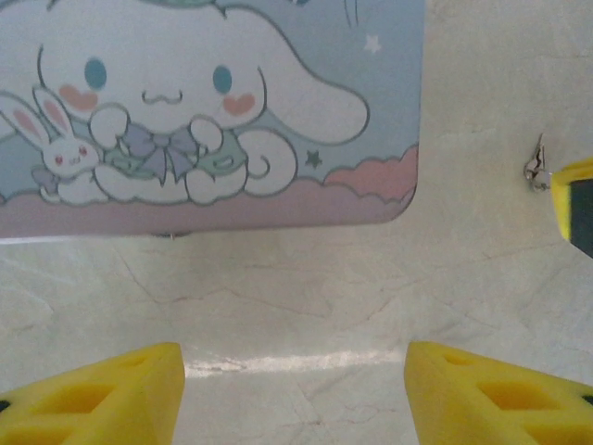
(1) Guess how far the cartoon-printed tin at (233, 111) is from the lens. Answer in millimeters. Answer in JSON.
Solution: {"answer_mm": 110}
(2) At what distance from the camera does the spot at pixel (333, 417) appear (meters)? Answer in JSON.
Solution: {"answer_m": 0.221}
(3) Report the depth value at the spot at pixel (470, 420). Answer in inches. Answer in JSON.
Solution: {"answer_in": 2.5}
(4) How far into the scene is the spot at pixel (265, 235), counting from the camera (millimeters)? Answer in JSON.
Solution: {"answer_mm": 195}
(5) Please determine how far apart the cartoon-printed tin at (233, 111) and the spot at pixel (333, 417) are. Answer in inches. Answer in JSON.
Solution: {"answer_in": 7.6}
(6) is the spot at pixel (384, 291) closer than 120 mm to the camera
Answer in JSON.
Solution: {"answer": false}
